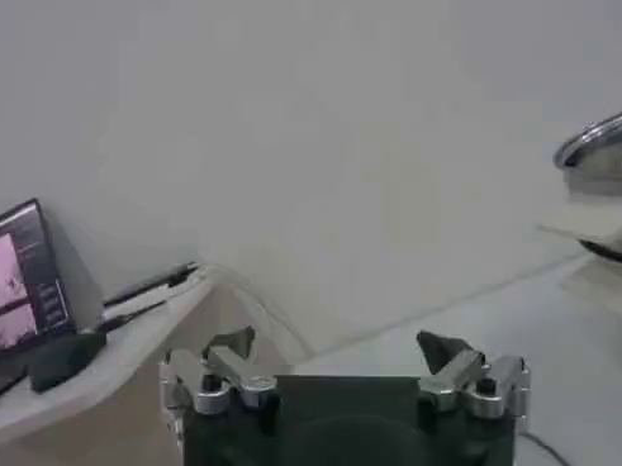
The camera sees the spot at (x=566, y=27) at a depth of 57.8 cm.
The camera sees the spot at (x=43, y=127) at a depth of 72.8 cm.
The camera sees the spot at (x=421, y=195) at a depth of 66.4 cm.
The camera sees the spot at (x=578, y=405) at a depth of 39.1 cm.
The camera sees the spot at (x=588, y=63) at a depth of 58.5 cm.
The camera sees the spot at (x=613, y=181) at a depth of 27.8 cm.
